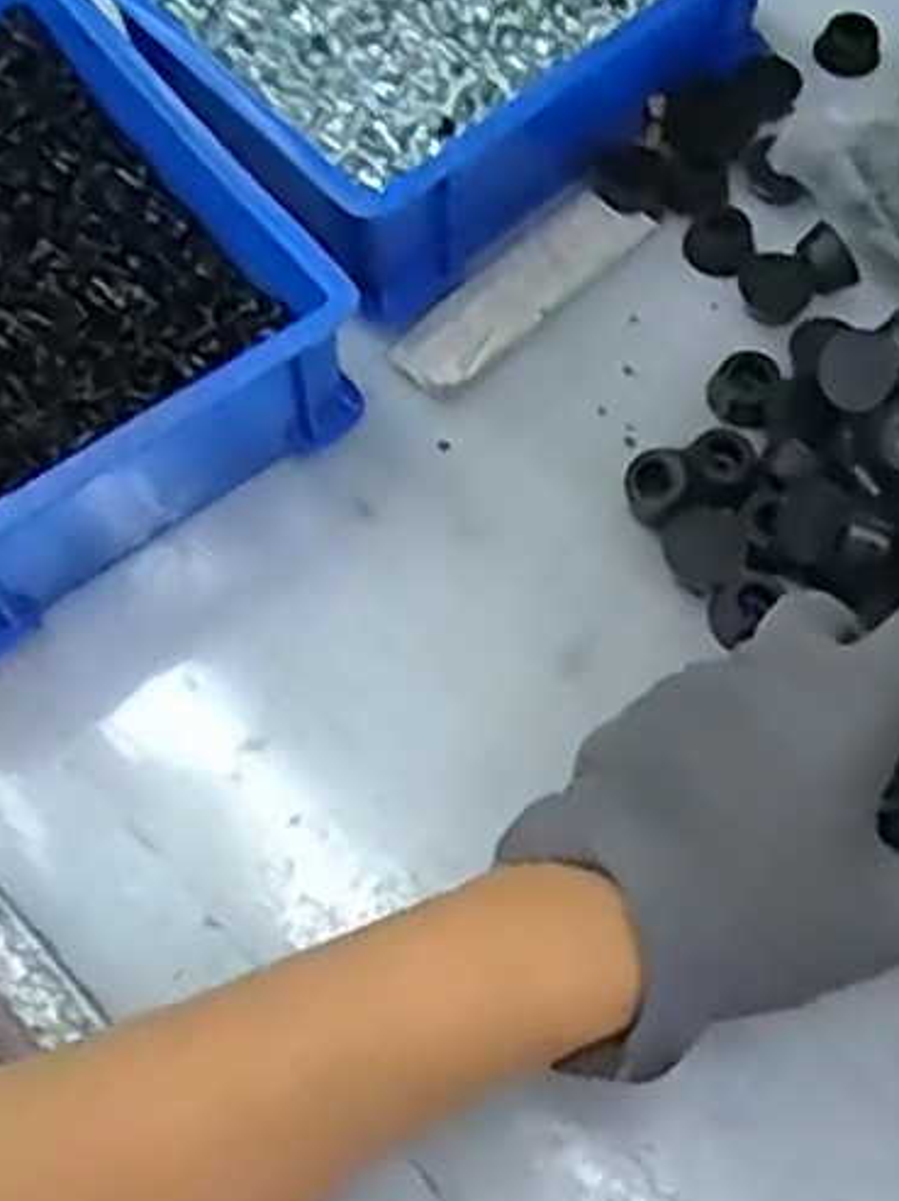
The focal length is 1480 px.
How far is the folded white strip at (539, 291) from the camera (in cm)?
49.2
